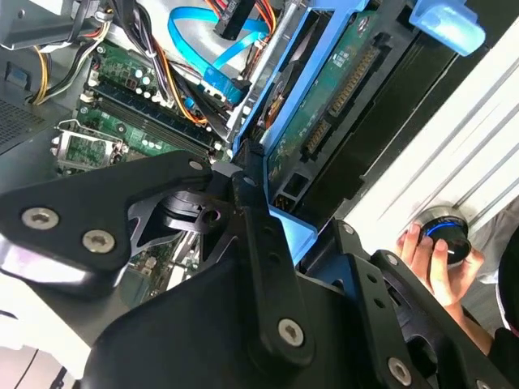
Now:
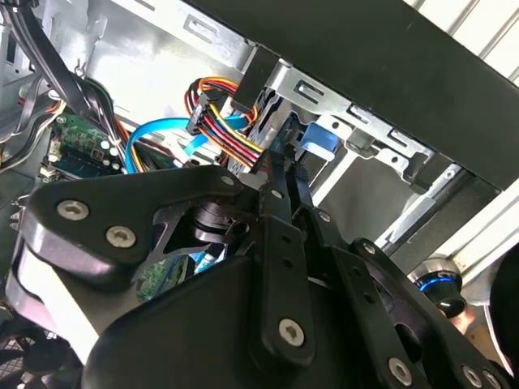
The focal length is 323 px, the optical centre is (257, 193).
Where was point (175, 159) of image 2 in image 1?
[203, 77]
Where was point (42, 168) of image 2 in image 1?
[82, 95]
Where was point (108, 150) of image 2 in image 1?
[141, 79]
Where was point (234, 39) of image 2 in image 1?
out of view
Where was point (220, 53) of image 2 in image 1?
out of view
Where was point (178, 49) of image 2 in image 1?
out of view
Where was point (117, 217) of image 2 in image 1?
on the gripper
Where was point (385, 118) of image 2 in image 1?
out of view
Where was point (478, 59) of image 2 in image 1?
out of view
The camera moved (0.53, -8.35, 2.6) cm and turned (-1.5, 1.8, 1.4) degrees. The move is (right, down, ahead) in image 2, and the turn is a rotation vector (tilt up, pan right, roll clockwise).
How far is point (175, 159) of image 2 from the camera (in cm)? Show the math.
Same point in image 1: (203, 77)
Lens distortion: small
With the camera's turn undone = (203, 77) rotated by (1.5, -1.8, -1.4) degrees = (189, 68)
Disparity in y = 68 - 159 = -91 px
Pixels from centre = 68 - 193 = -125 px
Depth = (focal length * move down - pixels from centre * move ahead) / disparity = (323 * (-8.35) - (-125) * 2.6) / (-91) = (-2697.05 - (-325)) / (-91) = -2372.05 / (-91) = 26.1 cm
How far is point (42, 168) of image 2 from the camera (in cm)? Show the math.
Same point in image 1: (82, 95)
Lens distortion: small
With the camera's turn undone = (82, 95) rotated by (1.5, -1.8, -1.4) degrees = (65, 88)
Disparity in y = 88 - 168 = -80 px
Pixels from centre = 88 - 193 = -105 px
Depth = (focal length * move down - pixels from centre * move ahead) / disparity = (323 * (-8.35) - (-105) * 2.6) / (-80) = (-2697.05 - (-273)) / (-80) = -2424.05 / (-80) = 30.3 cm
